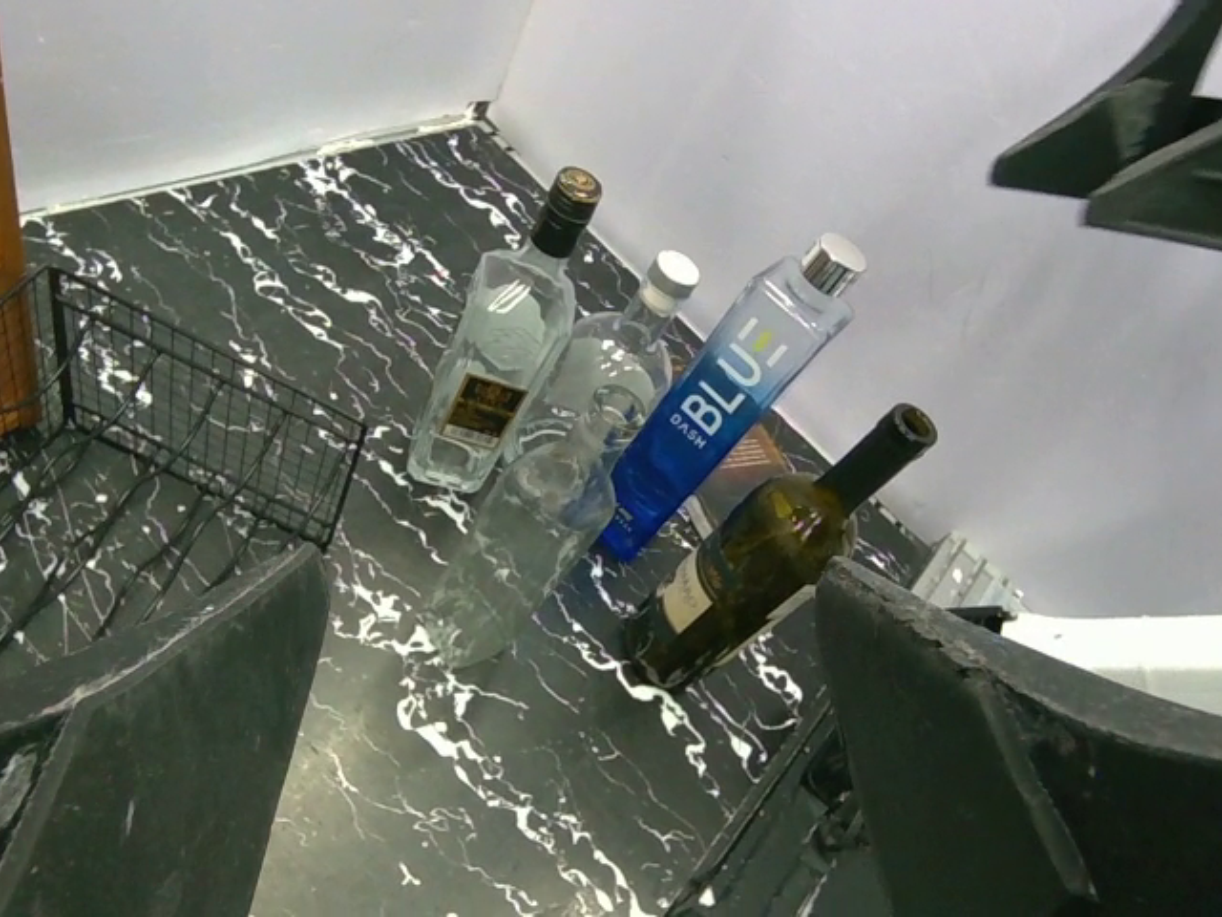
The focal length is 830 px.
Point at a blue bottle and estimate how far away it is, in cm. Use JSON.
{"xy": [785, 319], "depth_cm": 50.0}
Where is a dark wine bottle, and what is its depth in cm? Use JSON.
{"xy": [745, 577], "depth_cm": 52.3}
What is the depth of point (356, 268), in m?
0.764
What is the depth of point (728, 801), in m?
0.600
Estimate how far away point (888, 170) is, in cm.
76.3
